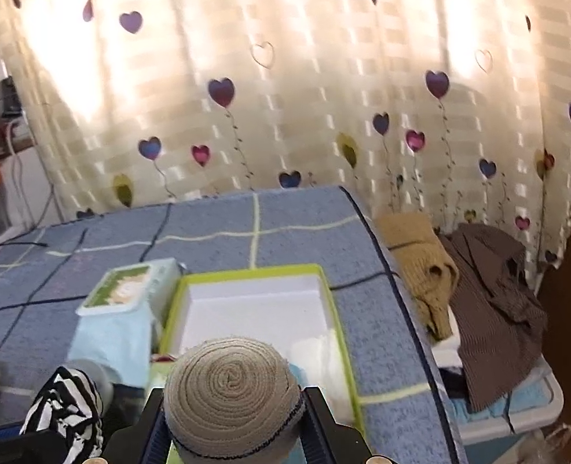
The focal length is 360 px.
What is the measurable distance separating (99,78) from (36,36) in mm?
176

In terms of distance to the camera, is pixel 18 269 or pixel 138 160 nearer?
pixel 18 269

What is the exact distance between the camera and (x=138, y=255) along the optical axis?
0.455 meters

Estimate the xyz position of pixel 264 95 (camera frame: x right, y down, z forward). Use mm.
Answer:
(-29, -243, 602)

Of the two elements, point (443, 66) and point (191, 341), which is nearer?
point (191, 341)

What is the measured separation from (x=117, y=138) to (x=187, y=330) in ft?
1.455

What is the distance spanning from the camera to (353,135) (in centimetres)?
63.4

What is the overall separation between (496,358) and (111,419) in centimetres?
61.0

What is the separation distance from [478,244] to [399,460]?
634mm

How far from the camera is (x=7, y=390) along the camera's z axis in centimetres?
23.9

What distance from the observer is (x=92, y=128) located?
1.898ft

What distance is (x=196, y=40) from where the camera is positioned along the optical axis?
54.9 centimetres

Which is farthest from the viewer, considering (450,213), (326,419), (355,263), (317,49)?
(450,213)

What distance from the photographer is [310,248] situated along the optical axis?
1.398 ft

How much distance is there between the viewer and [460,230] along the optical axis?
0.739 meters

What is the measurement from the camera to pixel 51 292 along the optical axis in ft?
1.275

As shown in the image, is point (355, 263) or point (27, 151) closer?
point (355, 263)

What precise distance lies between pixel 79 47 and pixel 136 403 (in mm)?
608

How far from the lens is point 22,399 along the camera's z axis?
23.1 cm

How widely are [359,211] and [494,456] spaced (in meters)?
0.616

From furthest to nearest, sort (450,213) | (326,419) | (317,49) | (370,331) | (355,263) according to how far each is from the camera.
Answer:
(450,213) → (317,49) → (355,263) → (370,331) → (326,419)

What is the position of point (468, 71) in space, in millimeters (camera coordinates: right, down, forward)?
(372, -338, 600)

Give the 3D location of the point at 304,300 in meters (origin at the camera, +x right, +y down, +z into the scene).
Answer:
(0.018, 0.065, 0.337)
